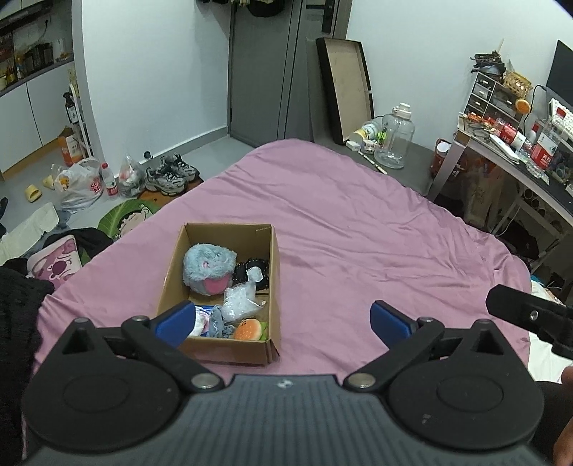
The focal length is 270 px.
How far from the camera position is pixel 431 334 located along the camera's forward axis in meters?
0.08

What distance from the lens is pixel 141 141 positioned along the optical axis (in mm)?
1252

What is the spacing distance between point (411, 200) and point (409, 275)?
248 mm

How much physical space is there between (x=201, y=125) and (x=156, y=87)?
17.63 inches

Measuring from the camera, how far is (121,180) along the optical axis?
46.22 inches

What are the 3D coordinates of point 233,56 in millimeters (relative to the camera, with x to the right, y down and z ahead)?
(-310, -1130, 1352)

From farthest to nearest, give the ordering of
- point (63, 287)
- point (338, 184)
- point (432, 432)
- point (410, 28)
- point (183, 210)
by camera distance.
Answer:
point (410, 28)
point (338, 184)
point (183, 210)
point (63, 287)
point (432, 432)

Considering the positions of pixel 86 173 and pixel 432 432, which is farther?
pixel 86 173

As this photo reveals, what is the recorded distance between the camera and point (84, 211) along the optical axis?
1120mm

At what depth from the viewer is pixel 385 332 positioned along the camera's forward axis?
0.375ft

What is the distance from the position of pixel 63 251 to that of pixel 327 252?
3.440 feet

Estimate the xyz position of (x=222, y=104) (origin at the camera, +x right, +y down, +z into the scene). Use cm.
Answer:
(-40.6, -88.9, 157.4)

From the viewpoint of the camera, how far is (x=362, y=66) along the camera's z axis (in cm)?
94.7

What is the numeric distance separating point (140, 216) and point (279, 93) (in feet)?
3.23

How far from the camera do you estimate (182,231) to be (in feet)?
1.33

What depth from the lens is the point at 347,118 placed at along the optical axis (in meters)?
0.92

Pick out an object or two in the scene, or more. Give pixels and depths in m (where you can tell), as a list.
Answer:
- small burger toy (249, 329): 0.340 m
- cardboard box (274, 251): 0.386 m
- black hair tie (240, 273)
- clear plastic bag (238, 303)
- fluffy blue toy (208, 267): 0.380 m
- pink bedsheet (358, 229): 0.556 m

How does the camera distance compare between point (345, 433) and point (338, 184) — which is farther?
point (338, 184)
